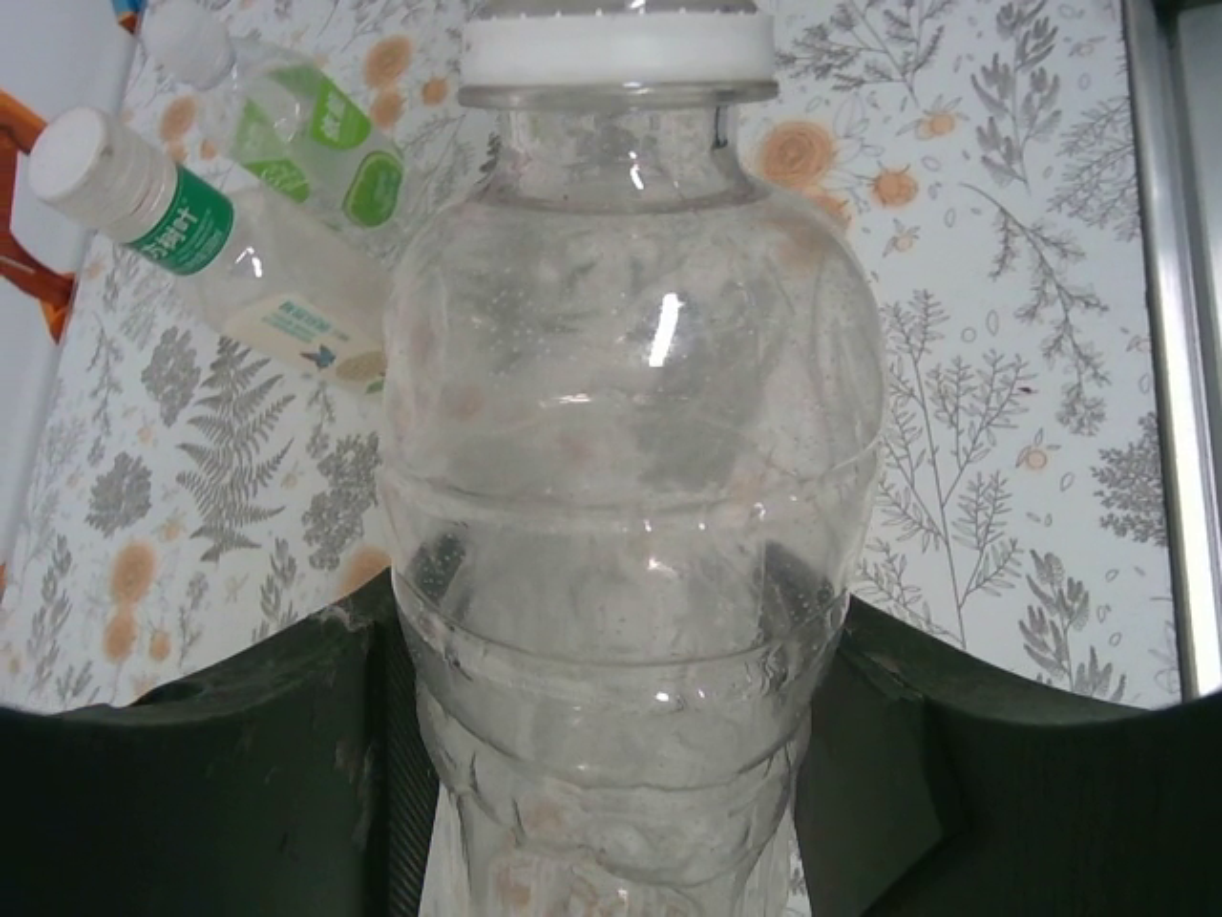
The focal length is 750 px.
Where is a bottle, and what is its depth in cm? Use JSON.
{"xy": [264, 272], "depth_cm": 32.2}
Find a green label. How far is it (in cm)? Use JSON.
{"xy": [188, 237], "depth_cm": 29.6}
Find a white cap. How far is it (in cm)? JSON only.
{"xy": [96, 170], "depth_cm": 26.1}
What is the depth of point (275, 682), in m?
0.076
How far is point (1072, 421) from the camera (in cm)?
31.2
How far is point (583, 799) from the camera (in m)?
0.086
